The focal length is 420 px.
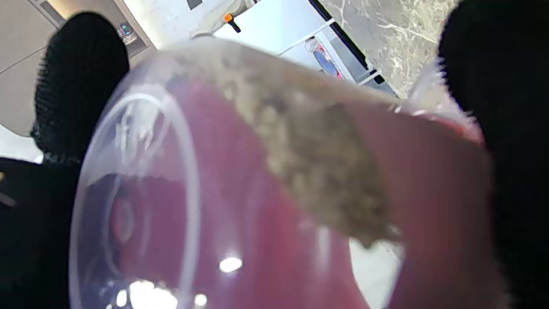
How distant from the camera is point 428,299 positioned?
6.6 cm

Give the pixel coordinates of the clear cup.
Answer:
[242, 238]

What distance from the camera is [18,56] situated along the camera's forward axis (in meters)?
0.852

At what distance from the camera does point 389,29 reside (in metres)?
0.982

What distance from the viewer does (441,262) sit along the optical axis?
0.218ft

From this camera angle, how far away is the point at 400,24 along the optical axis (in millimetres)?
913
